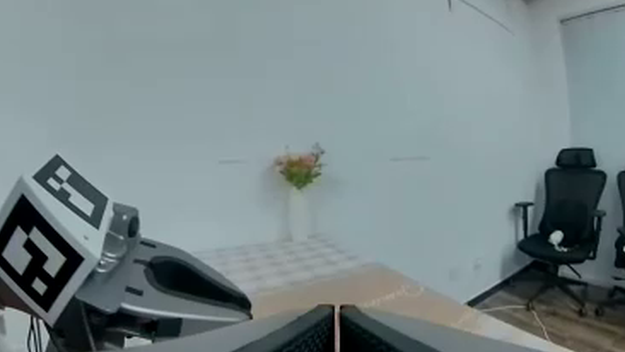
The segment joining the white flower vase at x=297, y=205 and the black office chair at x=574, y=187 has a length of 210.2 centimeters.
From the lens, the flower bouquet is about 87.6 centimeters away.
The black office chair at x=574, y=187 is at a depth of 163.3 centimeters.
